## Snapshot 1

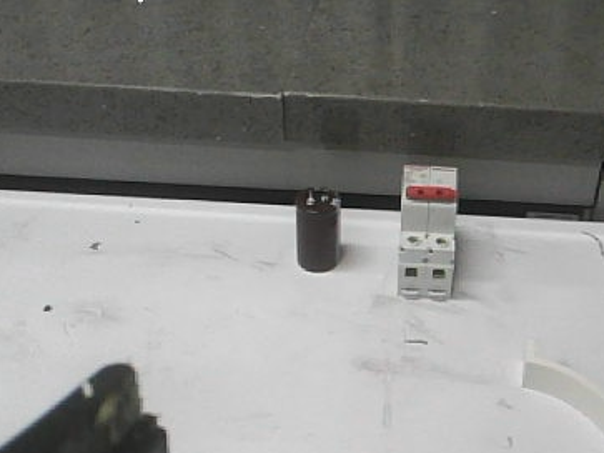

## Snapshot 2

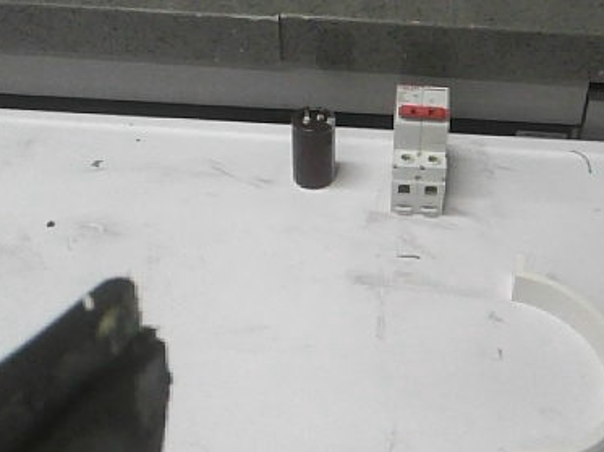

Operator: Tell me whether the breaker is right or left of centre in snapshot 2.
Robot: right
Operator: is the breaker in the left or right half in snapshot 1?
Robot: right
